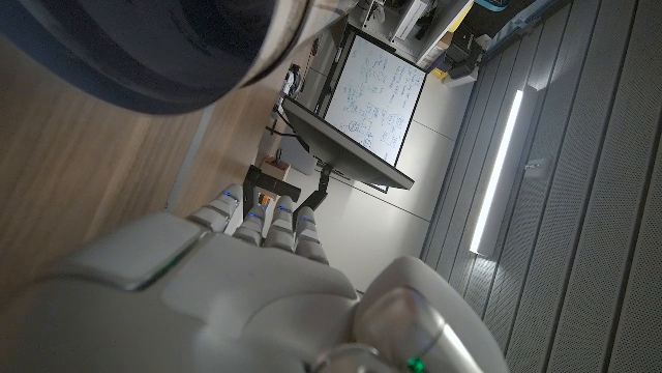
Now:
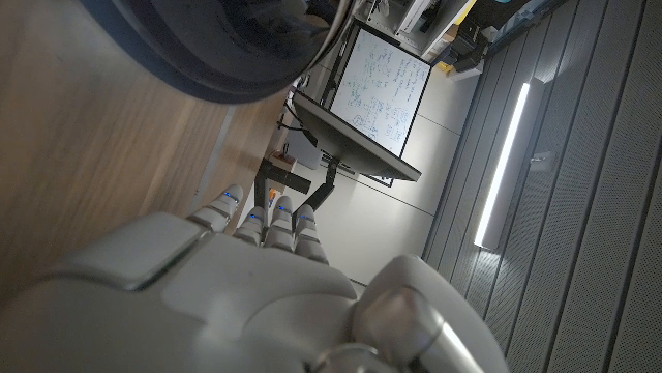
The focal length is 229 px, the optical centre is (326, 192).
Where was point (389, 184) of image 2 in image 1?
[385, 191]
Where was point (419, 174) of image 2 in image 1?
[412, 182]
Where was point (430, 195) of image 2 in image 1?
[426, 201]
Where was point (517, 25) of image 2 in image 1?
[511, 33]
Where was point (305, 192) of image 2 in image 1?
[295, 199]
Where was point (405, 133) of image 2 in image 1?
[401, 138]
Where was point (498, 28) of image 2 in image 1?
[491, 36]
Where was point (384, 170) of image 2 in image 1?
[376, 177]
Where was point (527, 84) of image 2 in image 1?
[520, 91]
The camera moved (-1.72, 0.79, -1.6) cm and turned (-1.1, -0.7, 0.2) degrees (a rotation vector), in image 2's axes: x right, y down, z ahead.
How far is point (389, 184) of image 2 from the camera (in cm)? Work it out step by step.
In image 1: (385, 191)
Lens distortion: small
Without the rotation = (385, 191) rotated by (1.1, 0.7, -0.2) degrees = (388, 186)
Disparity in y = 186 - 184 = 2 px, too small to triangulate
Depth by eye ~ 211.6 cm
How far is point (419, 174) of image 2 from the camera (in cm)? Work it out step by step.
In image 1: (412, 182)
Lens distortion: small
Without the rotation = (412, 182) rotated by (1.1, 0.7, -0.2) degrees = (415, 177)
Disparity in x = 415 - 419 = -4 px, too small to triangulate
Depth by eye ~ 58.3 cm
